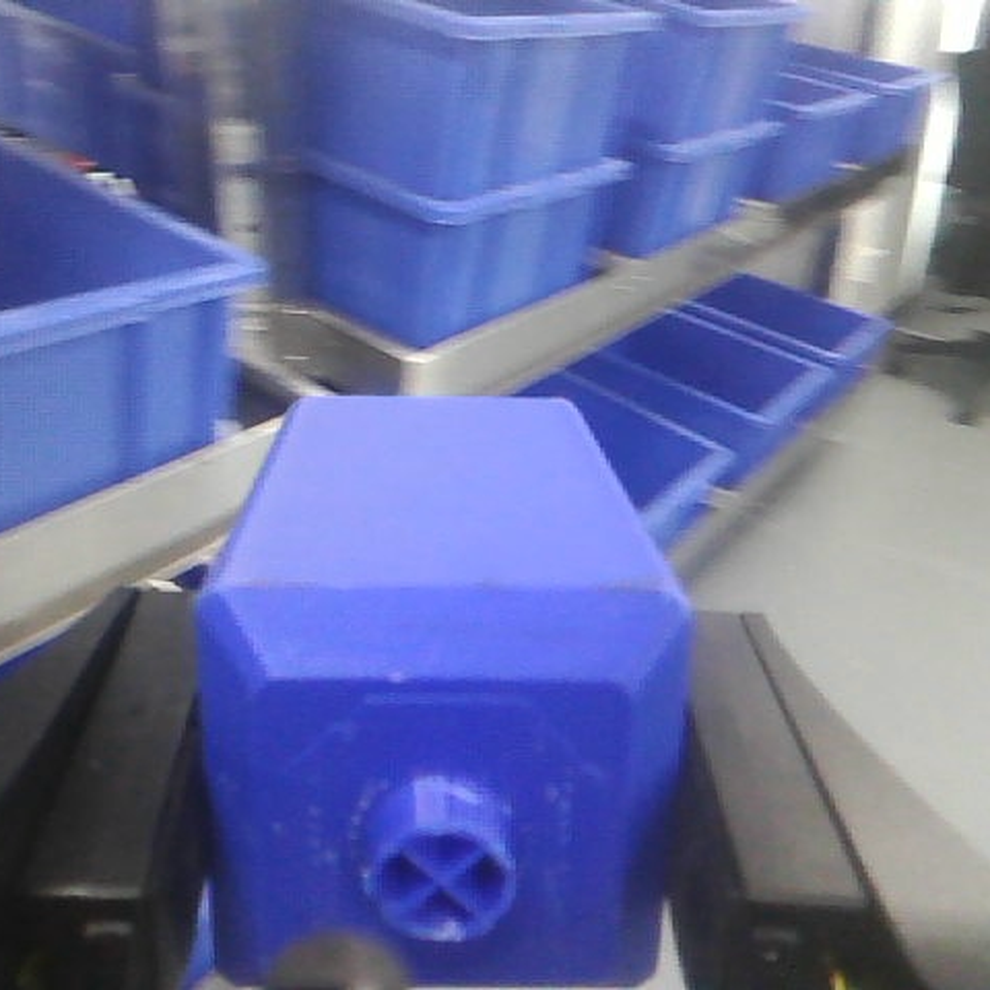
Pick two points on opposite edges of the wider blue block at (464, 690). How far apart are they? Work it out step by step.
Real span ≈ 4.2 cm
Edge pixels: (202, 689), (683, 692)
Span in the image = √((683 − 202)² + (692 − 689)²) = 481 px
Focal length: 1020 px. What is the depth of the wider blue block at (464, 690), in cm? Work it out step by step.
Distance = focal length × real span ÷ span in the image = 1020 × 4.2 ÷ 481 = 8.9 cm
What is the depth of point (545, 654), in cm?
8.6
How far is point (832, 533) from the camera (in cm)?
237.3
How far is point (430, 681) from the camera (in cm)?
8.3
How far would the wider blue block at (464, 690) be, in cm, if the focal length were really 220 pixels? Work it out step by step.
Distance = focal length × real span ÷ span in the image = 220 × 4.2 ÷ 481 = 1.9 cm
